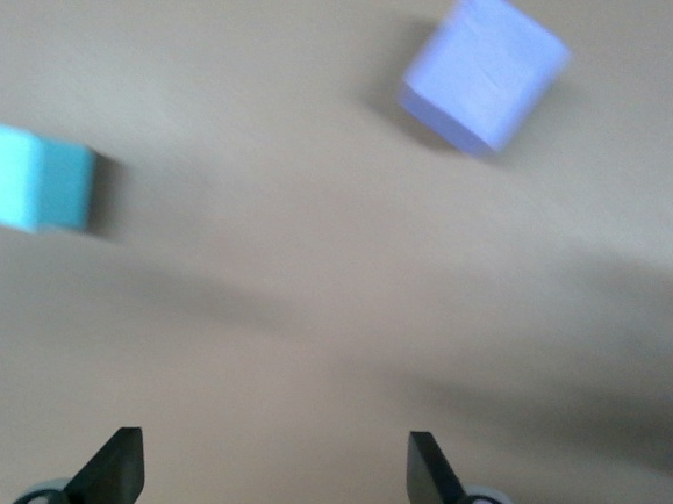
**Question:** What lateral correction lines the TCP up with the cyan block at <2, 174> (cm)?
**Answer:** left: 17.8

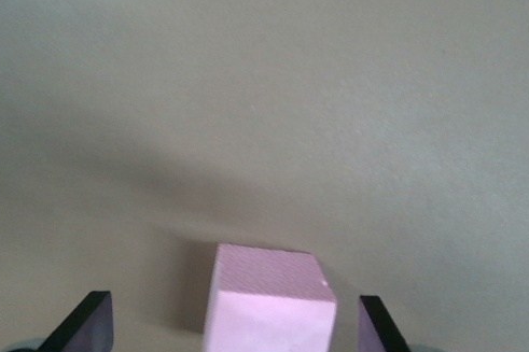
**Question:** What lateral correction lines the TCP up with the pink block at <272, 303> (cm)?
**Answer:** right: 1.5

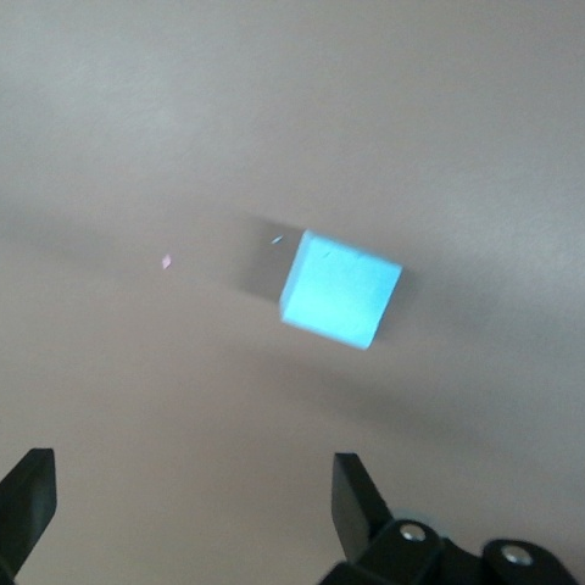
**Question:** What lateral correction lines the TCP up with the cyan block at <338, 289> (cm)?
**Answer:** right: 8.5

